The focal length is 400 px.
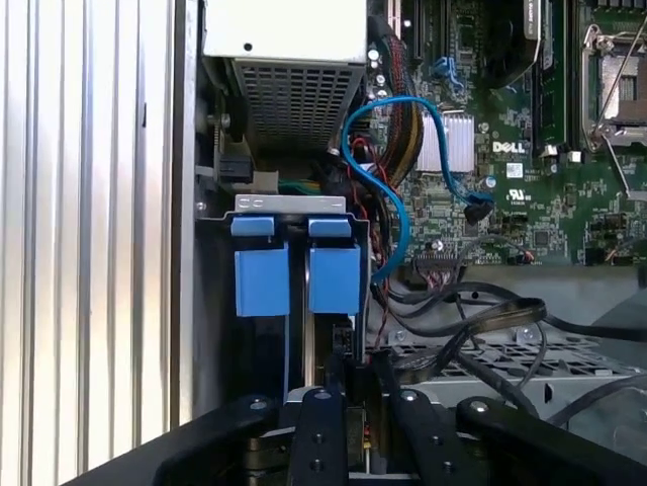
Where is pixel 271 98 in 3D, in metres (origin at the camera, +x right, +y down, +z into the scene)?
(-0.025, -0.072, 0.191)

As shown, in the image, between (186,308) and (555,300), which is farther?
(555,300)

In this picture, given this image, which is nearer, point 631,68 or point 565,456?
point 565,456

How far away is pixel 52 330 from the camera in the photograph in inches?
11.29

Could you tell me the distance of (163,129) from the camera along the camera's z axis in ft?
0.986

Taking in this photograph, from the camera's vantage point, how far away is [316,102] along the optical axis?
0.633 ft

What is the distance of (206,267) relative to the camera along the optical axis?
16.8 cm

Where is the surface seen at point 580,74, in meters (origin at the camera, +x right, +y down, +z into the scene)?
(0.206, -0.139, 0.316)

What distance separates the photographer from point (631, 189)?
322mm

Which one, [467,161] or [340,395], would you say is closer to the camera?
[340,395]

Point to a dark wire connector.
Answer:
(349, 376)

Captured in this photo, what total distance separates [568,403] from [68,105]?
386mm

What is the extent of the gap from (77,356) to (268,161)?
0.198m

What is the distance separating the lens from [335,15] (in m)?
0.153

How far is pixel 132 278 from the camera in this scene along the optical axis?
29.4 centimetres

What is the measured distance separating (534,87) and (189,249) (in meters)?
0.296

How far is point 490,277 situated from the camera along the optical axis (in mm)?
321

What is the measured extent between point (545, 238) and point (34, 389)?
400mm
